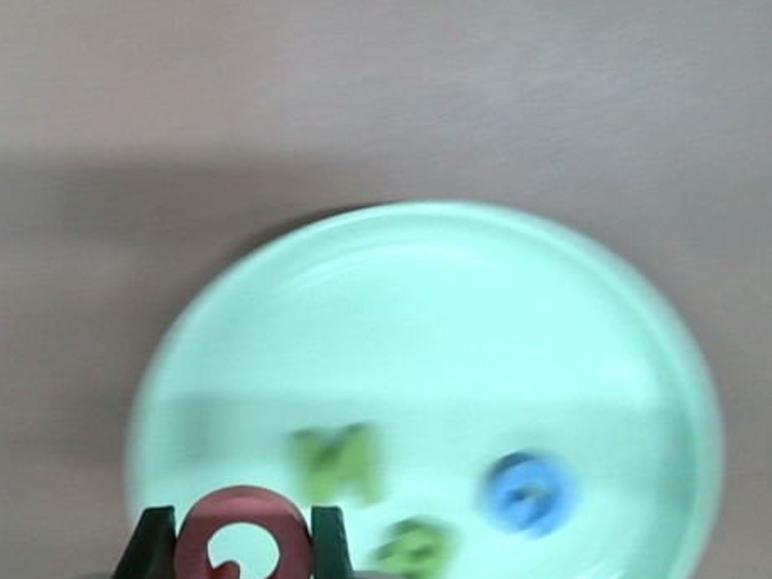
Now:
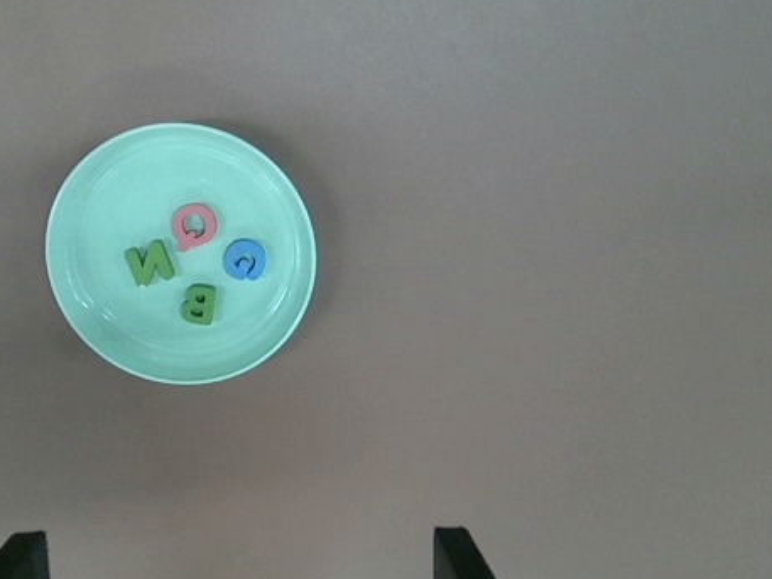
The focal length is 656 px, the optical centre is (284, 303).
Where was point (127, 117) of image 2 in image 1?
[360, 177]
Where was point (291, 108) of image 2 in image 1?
[705, 222]
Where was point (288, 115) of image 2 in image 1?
[693, 234]
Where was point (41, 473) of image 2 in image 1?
out of view
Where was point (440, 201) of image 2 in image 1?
out of view
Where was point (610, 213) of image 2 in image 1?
out of view
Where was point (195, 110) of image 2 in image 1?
[503, 189]
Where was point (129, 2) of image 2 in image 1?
out of view
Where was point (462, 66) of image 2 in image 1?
out of view
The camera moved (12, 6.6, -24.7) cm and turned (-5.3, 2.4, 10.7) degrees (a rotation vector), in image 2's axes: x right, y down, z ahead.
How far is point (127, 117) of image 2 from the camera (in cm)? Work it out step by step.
Match in image 1: (360, 177)
Lens distortion: small
Without the rotation = (360, 177) rotated by (5.3, -2.4, -10.7) degrees = (303, 104)
Parallax in x = 303 - 127 = 176 px
Pixels from centre = 303 - 284 = 19 px
Depth = (focal length × move right - pixels from centre × move ahead) / parallax = (656 × 12 - 19 × (-24.7)) / 176 = (7872 - (-469.3)) / 176 = 8341.3 / 176 = 47.4 cm
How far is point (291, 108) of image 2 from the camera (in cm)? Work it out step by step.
Match in image 1: (705, 222)
Lens distortion: small
Without the rotation = (705, 222) rotated by (5.3, -2.4, -10.7) degrees = (648, 88)
Parallax in x = 648 - 291 = 357 px
Pixels from centre = 648 - 284 = 364 px
Depth = (focal length × move right - pixels from centre × move ahead) / parallax = (656 × 12 - 364 × (-24.7)) / 357 = (7872 - (-8990.8)) / 357 = 16862.8 / 357 = 47.2 cm
